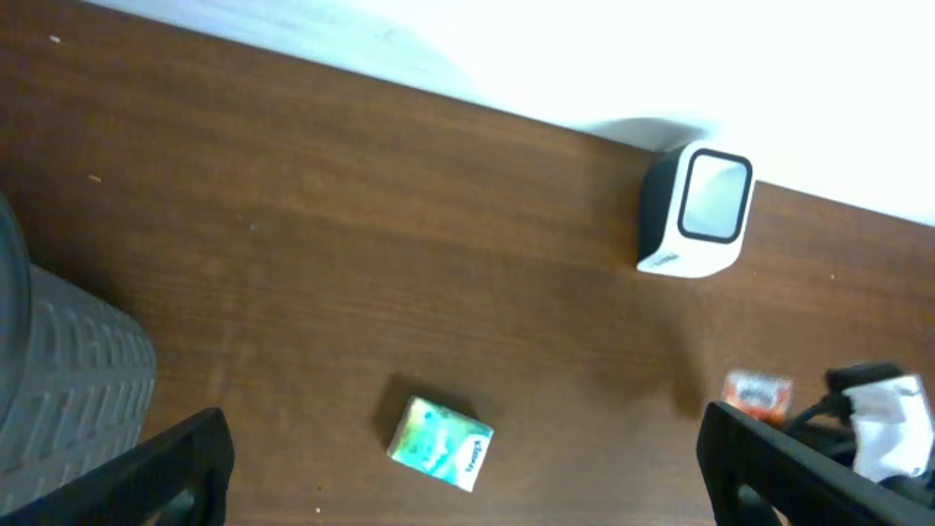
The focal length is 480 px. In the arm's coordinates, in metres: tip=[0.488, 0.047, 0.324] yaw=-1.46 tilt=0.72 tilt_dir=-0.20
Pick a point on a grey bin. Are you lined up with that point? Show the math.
Grey bin: pixel (76, 348)
Going straight down, the gripper lands at: (363, 385)
Error right in the picture ≈ -0.145 m
Error up in the picture ≈ 0.020 m
Picture right, in the arm's axes = (cos(yaw), sin(yaw)) = (cos(-1.46), sin(-1.46)) = (0.111, -0.994)
Picture up, in the arm's axes = (-sin(yaw), cos(yaw)) = (0.994, 0.111)
Move = error right × picture right + error up × picture up = -0.145 × (0.111, -0.994) + 0.020 × (0.994, 0.111) = (0.004, 0.146) m
Goal = tip + move = (0.488, 0.047) + (0.004, 0.146) = (0.492, 0.193) m
Distance to move = √(0.004² + 0.146²) = 0.146 m
Lined up (within 0.02 m)? 0.146 ≥ 0.02, so no
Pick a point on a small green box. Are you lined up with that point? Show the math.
Small green box: pixel (440, 444)
Going straight down, the gripper lands at: (363, 385)
Error right in the picture ≈ 0.062 m
Error up in the picture ≈ -0.046 m
Picture right, in the arm's axes = (cos(yaw), sin(yaw)) = (cos(-1.46), sin(-1.46)) = (0.111, -0.994)
Picture up, in the arm's axes = (-sin(yaw), cos(yaw)) = (0.994, 0.111)
Move = error right × picture right + error up × picture up = 0.062 × (0.111, -0.994) + (-0.046) × (0.994, 0.111) = (-0.039, -0.067) m
Goal = tip + move = (0.488, 0.047) + (-0.039, -0.067) = (0.449, -0.020) m
Distance to move = √((-0.039)² + (-0.067)²) = 0.078 m
Lined up (within 0.02 m)? 0.078 ≥ 0.02, so no
